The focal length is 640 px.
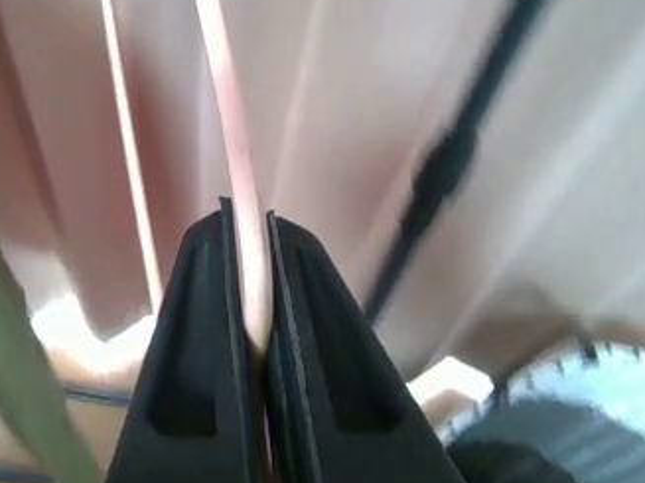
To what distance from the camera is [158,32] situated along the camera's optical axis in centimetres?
59.7

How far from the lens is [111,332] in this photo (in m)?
1.094

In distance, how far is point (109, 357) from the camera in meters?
1.061

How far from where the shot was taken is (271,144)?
726 millimetres

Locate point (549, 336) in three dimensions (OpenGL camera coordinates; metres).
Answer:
(0.330, -0.143, -1.017)

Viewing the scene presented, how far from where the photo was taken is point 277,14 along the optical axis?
586mm

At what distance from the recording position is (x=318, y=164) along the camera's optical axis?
0.761 meters

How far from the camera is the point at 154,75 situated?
2.101 ft

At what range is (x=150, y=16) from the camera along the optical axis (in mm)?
582

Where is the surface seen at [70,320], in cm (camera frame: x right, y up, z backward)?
(-45.1, -14.1, -107.0)

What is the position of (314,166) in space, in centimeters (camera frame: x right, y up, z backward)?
(-1.3, 8.8, -76.4)

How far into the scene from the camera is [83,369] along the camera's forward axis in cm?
104.2
